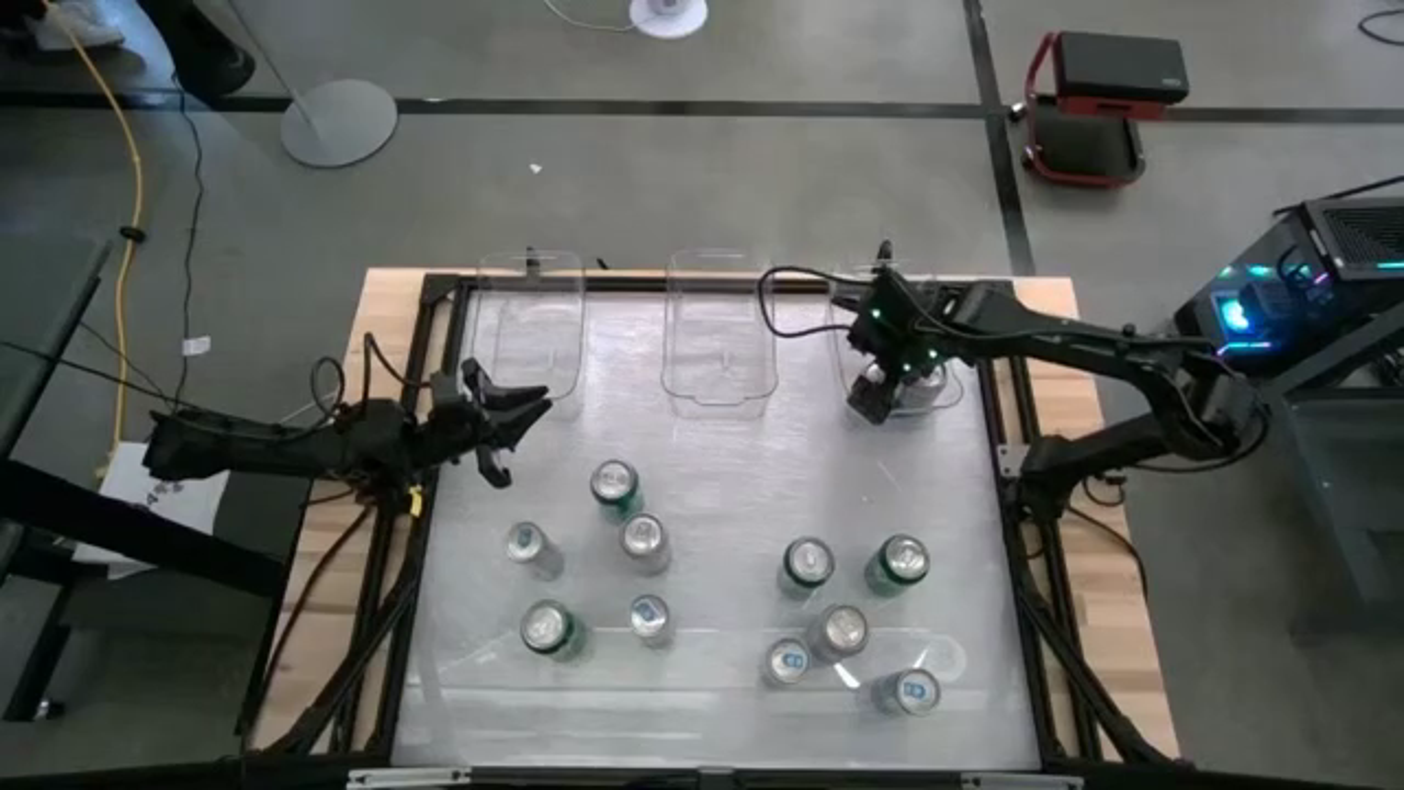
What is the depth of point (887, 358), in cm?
90.1
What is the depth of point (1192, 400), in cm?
69.5
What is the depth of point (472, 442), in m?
0.850
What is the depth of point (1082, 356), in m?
0.707
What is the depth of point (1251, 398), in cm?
67.3
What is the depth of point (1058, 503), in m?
0.943
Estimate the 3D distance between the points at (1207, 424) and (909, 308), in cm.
31.4
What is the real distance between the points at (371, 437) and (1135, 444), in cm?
83.9
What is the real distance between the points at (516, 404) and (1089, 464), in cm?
70.8
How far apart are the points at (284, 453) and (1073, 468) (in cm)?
96.9
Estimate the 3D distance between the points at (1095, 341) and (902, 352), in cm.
22.9
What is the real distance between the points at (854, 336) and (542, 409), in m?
0.406
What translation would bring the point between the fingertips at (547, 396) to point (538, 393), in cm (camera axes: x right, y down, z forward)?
-1.2, -0.3, 0.3
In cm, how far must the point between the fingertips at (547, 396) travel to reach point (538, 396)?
1.4
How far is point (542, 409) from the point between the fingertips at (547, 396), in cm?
1.8
